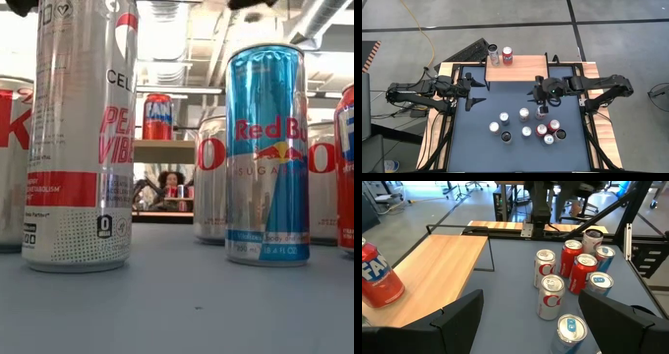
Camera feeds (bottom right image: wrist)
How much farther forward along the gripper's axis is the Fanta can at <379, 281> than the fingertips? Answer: 14 centimetres along the approach axis.
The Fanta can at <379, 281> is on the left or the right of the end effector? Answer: Left, judging by the image.
